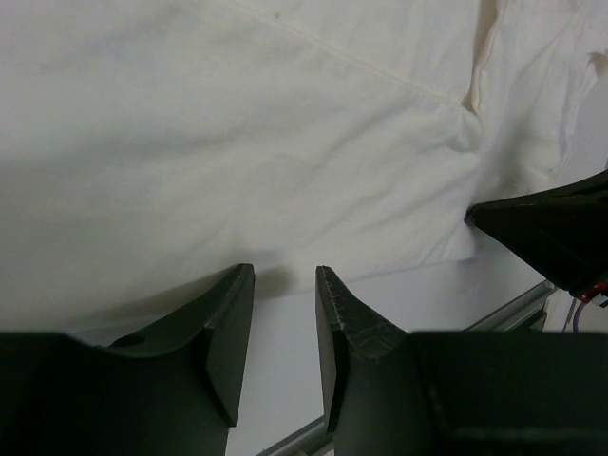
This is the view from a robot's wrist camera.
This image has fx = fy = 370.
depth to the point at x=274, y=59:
133 millimetres.
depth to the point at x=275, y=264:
160 millimetres.
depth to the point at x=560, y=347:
33 millimetres.
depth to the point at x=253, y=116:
134 millimetres.
